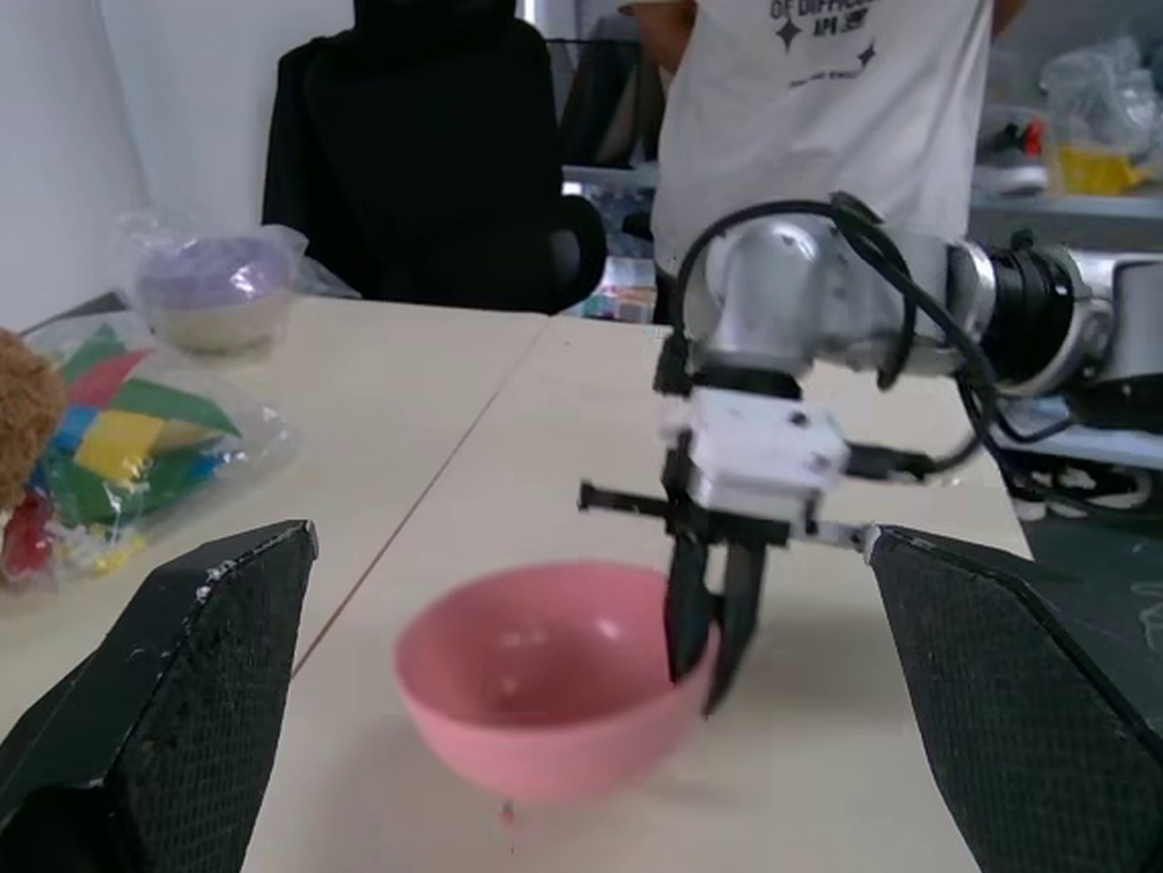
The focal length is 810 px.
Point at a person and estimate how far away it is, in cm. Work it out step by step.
Position in the image: (821, 102)
Edges: (658, 158), (979, 124)
Apparent size = √((979 - 658)² + (158 - 124)²) = 323 px
Physical size ≈ 36.6 cm
Distance = focal length · physical size / apparent size = 810 · 36.6 / 323 = 91.8 cm
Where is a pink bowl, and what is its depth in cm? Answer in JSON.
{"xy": [546, 683], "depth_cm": 33.5}
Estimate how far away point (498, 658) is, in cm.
33.8
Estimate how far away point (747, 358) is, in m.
0.312
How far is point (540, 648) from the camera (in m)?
0.343
